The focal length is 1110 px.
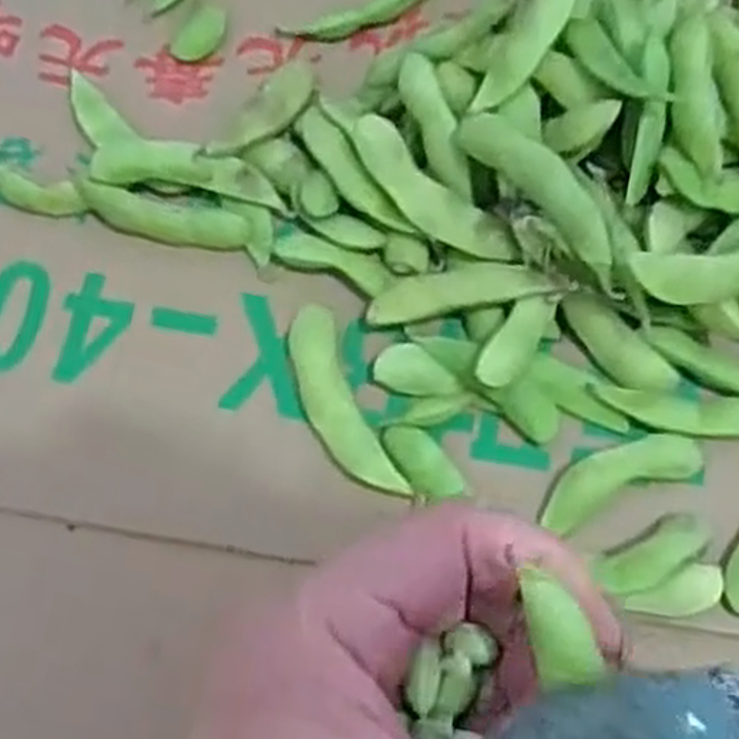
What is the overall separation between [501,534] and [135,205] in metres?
0.161

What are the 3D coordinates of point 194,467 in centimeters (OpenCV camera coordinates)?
(-4.7, 2.7, 30.0)

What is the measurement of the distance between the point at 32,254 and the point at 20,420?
5.2cm

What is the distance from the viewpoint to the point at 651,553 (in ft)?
0.900

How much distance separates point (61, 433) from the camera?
305 millimetres

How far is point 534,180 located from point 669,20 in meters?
0.062

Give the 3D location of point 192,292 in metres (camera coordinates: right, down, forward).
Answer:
(-0.051, -0.022, 0.322)

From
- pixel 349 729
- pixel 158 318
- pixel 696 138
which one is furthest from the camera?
pixel 158 318

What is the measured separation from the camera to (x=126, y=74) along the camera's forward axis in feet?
1.155

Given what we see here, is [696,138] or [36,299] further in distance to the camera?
[36,299]

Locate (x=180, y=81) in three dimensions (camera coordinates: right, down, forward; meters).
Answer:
(-0.059, -0.090, 0.351)

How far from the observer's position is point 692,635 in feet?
0.917

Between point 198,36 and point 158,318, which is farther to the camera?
point 198,36

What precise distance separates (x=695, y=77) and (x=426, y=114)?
0.233 feet

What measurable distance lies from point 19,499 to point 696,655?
181 mm

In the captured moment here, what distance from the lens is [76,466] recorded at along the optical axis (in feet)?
0.989

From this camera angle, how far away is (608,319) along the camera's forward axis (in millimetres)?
302

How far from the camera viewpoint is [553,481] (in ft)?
0.969

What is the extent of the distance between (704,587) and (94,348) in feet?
0.580

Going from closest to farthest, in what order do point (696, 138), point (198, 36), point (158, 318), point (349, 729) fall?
point (349, 729) → point (696, 138) → point (158, 318) → point (198, 36)

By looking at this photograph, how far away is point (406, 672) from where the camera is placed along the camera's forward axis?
0.758 ft

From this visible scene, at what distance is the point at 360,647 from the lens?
0.213m

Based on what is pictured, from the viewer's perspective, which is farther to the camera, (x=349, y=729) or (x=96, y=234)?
(x=96, y=234)
